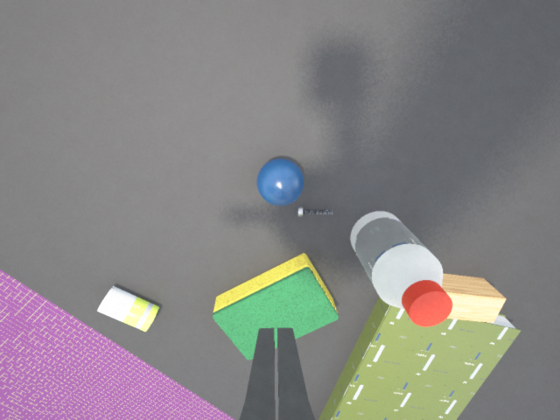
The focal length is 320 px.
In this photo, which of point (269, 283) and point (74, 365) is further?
point (74, 365)

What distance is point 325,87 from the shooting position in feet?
0.855

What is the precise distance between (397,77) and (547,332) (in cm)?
36.2

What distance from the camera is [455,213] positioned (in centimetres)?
31.3

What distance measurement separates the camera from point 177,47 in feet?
0.799

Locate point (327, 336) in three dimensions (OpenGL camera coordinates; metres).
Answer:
(0.055, -0.145, -0.365)

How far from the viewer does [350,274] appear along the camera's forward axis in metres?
0.334

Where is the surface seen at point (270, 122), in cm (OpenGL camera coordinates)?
(-0.8, 7.4, -26.9)

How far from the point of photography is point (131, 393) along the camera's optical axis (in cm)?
139.9

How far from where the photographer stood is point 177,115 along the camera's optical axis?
0.262 meters

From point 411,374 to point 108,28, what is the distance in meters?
0.445

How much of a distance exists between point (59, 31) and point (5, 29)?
3.7 cm

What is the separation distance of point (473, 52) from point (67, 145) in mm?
344

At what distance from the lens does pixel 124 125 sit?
0.864 ft

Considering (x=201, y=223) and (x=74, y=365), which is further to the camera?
(x=74, y=365)

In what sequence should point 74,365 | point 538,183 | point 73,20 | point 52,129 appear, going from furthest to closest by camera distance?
point 74,365, point 538,183, point 52,129, point 73,20

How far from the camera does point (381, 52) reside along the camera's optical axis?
0.831ft
